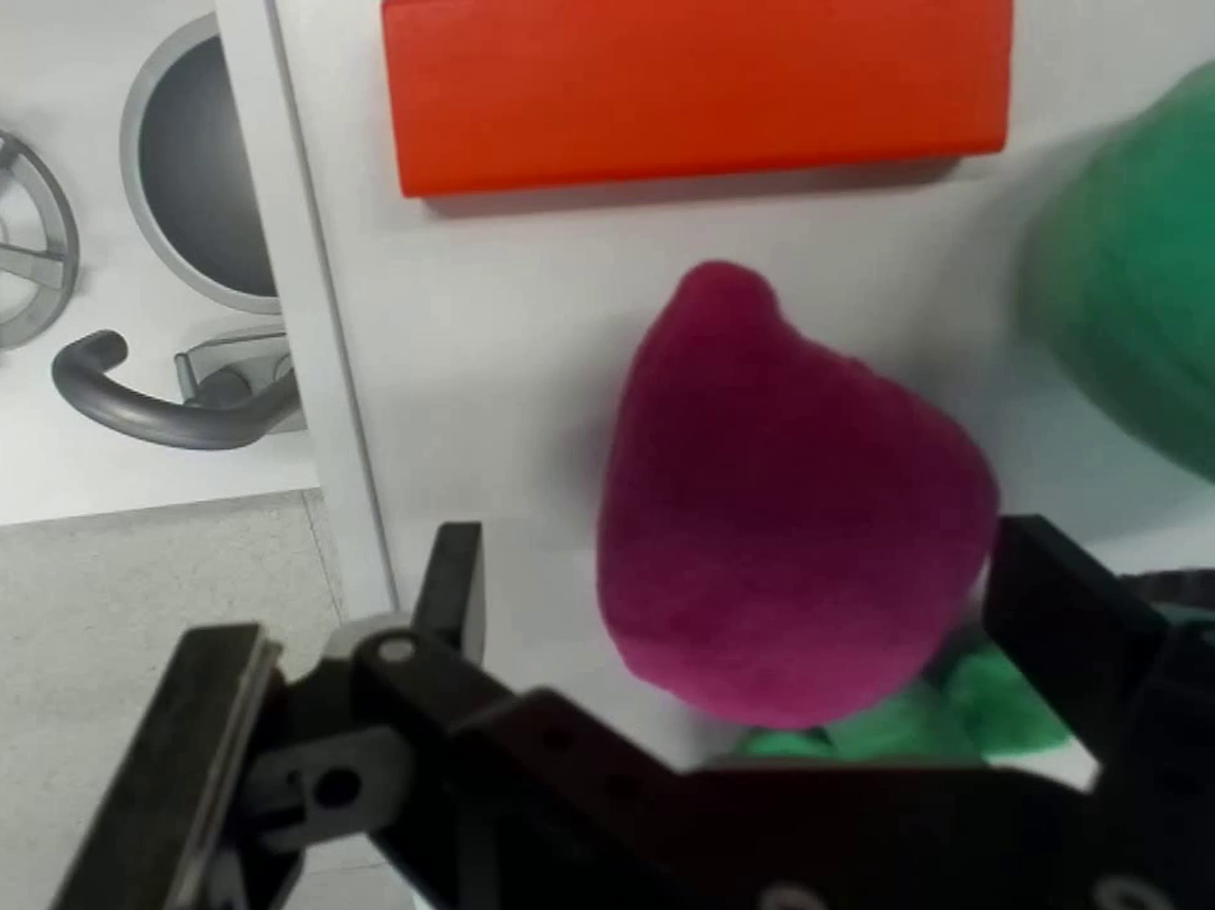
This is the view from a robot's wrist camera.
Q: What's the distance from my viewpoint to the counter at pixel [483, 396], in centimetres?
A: 16.6 cm
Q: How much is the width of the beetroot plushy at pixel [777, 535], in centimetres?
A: 5.8 cm
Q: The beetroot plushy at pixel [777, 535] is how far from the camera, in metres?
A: 0.132 m
